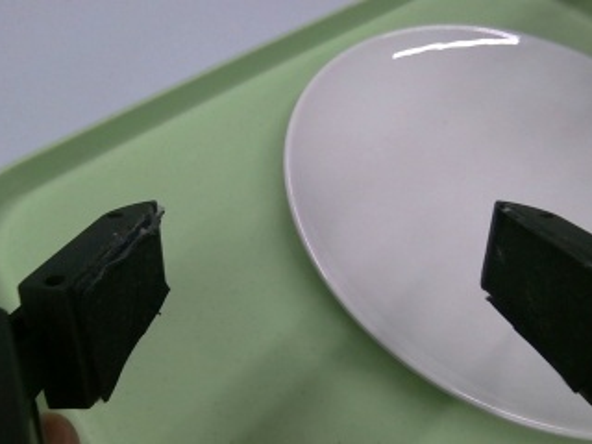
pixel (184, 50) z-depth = 22.8cm
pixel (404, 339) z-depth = 14.9cm
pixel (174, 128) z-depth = 19.1cm
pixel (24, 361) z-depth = 6.3cm
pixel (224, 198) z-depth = 17.4cm
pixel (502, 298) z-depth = 9.5cm
